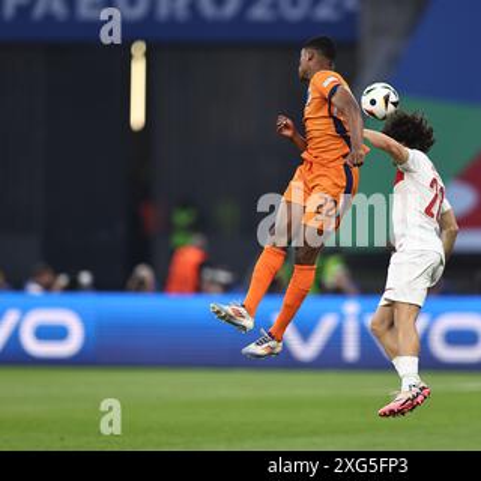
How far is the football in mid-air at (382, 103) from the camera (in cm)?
1307.8
